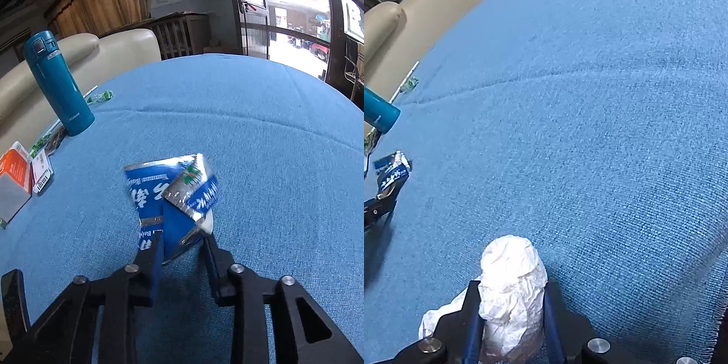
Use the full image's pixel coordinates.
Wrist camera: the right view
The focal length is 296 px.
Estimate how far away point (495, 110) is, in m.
0.288
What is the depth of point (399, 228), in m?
0.318
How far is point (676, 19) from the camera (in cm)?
17.3
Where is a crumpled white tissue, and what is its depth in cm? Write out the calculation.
Location: (513, 286)
Opposite edges: (480, 298), (542, 303)
Size in pixels = sqrt((542 - 480)^2 + (303 - 298)^2) = 62 px
True size: about 2.3 cm
Distance = focal length * true size / size in pixels = 296 * 2.3 / 62 = 11.0 cm
